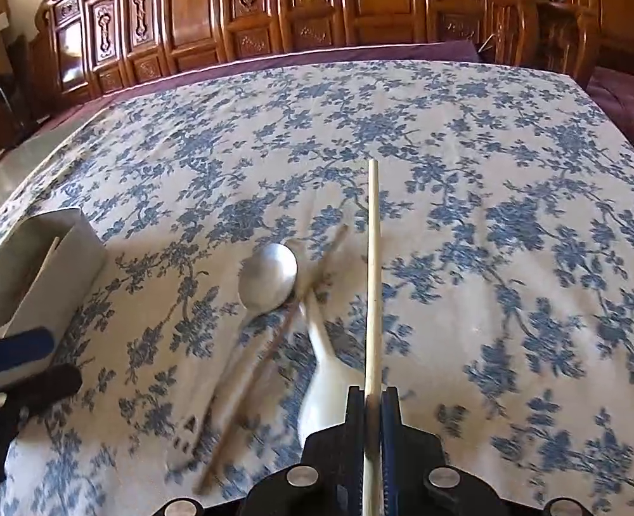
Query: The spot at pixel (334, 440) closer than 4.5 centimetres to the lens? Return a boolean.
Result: false
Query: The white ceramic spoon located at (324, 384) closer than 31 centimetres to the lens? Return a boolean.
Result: true
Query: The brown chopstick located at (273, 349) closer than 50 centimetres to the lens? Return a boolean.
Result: true
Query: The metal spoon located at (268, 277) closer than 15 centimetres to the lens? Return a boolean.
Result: false
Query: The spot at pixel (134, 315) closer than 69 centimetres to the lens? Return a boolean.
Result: true
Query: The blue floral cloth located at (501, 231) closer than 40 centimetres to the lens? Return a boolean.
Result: true
